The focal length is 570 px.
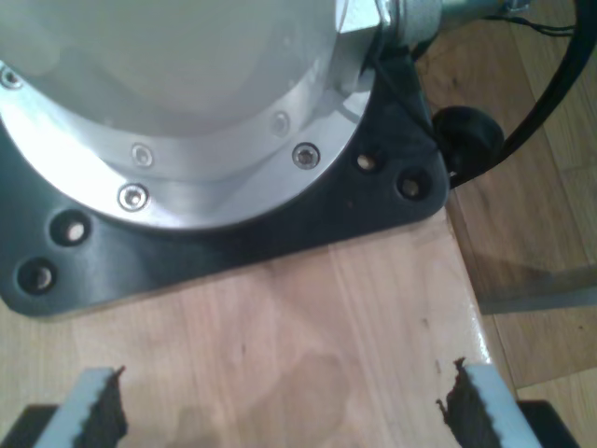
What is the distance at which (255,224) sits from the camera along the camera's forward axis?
16.9cm

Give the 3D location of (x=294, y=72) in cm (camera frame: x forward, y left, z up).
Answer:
(10.1, 0.1, 2.7)

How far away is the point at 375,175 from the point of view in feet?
0.614

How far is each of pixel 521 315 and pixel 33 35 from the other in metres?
0.970

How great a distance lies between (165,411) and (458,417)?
93 mm

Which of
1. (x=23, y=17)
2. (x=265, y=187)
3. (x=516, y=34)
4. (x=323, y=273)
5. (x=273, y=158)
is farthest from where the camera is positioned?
(x=516, y=34)

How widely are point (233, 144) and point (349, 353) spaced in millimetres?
90

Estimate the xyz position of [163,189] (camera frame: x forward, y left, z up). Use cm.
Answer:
(15.2, 3.6, 1.0)

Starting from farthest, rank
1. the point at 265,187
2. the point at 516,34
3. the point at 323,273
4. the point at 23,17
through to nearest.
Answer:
the point at 516,34, the point at 323,273, the point at 265,187, the point at 23,17

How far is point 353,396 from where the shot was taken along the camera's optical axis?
0.593 ft

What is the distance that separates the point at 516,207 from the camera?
97.7cm

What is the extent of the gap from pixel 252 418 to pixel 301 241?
5.7 cm

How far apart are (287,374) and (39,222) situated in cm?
9.1

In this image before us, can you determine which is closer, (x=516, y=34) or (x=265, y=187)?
(x=265, y=187)

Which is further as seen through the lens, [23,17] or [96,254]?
[96,254]

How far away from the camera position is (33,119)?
17.2cm

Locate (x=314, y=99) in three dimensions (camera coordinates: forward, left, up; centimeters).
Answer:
(12.2, -0.3, 2.8)

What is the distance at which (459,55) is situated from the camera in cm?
104.2

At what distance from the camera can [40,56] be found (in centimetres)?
8.1

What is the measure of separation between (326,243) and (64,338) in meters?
0.087

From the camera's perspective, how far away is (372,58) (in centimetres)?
14.3

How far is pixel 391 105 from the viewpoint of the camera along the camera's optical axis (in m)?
0.176

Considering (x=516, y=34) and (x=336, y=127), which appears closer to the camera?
(x=336, y=127)
